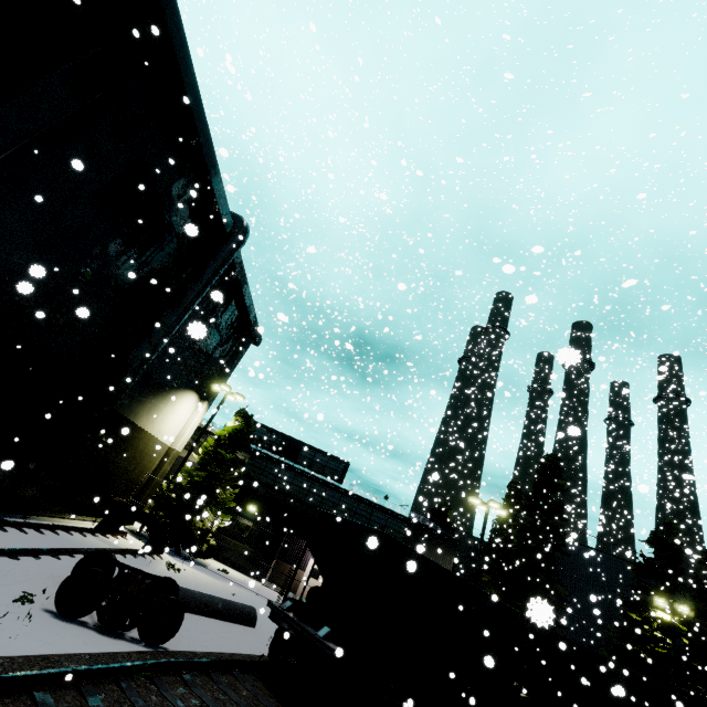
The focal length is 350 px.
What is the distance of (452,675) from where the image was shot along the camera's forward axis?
368 inches

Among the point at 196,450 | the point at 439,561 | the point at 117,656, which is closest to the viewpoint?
the point at 117,656

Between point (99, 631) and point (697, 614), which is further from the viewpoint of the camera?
point (697, 614)

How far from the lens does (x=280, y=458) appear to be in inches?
1122

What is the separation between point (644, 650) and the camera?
26.4m

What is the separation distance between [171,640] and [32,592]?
3.54m

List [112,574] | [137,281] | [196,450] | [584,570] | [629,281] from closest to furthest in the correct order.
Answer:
[629,281] < [112,574] < [137,281] < [196,450] < [584,570]

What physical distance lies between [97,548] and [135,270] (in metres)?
11.1

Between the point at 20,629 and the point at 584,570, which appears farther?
the point at 584,570

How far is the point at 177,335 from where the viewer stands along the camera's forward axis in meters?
20.2

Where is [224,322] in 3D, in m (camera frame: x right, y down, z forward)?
(-9.07, -2.22, 24.91)

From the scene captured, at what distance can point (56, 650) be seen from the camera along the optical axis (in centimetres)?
673

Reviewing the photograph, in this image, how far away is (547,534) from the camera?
31.9 metres

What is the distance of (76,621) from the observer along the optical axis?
8086mm

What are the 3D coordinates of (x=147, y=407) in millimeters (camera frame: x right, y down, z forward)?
(-11738, 3053, 20141)

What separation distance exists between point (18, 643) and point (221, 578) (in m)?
15.3

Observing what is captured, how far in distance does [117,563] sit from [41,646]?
401 cm

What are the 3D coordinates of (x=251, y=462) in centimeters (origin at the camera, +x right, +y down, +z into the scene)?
(-804, 856, 2781)

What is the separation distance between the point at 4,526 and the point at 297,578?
19.7m

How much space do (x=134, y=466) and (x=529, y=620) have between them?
2243 centimetres

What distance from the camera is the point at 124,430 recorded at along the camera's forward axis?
7.74m

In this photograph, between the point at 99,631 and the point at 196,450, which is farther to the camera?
the point at 196,450

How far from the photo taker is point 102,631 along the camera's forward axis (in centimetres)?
808
